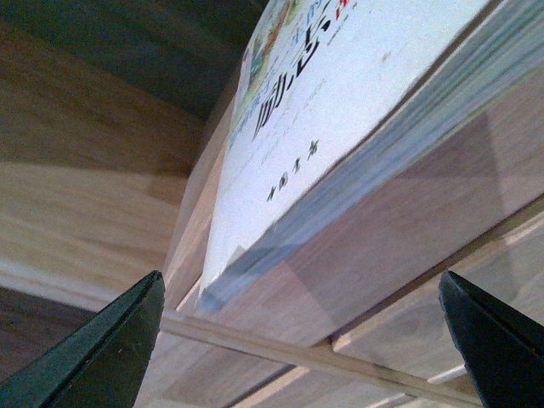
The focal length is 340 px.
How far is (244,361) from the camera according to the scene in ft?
1.059

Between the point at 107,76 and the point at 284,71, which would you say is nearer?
the point at 284,71

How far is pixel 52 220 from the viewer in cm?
26.5

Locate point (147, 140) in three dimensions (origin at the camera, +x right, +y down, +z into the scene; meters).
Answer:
(-0.143, -0.077, 0.389)

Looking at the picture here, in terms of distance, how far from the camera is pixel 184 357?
318 mm

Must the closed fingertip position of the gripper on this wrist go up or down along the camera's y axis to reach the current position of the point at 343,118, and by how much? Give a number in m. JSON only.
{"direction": "up", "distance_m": 0.043}

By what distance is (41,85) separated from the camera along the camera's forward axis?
35.5 centimetres

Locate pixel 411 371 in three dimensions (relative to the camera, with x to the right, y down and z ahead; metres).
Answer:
(0.145, 0.169, 0.346)

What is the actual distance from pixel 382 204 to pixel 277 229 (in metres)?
0.107

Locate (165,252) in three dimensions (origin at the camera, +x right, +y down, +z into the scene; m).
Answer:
(-0.094, 0.039, 0.300)

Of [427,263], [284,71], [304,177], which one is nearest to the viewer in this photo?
[304,177]

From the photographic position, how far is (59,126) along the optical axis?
332 millimetres

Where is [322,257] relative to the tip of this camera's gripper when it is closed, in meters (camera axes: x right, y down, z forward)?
(0.024, 0.008, 0.112)

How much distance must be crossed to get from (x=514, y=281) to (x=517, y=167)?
11.0cm

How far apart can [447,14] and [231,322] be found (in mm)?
254

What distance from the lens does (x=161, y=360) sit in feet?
1.069

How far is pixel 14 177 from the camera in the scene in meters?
0.271

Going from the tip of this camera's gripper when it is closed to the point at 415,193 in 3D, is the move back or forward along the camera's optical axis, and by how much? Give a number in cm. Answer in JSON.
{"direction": "forward", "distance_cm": 7.5}

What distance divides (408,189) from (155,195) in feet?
0.823

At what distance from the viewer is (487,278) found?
9.03 inches

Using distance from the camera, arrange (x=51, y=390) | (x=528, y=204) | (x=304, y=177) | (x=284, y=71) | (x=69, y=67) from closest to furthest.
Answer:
(x=51, y=390), (x=304, y=177), (x=284, y=71), (x=528, y=204), (x=69, y=67)

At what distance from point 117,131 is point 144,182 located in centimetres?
7.8

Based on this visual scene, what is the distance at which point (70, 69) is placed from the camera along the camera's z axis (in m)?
0.398

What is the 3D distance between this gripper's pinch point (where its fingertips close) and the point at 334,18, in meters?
0.087

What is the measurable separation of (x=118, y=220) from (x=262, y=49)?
191 mm

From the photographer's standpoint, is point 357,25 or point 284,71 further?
point 284,71

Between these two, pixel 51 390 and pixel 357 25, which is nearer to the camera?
pixel 51 390
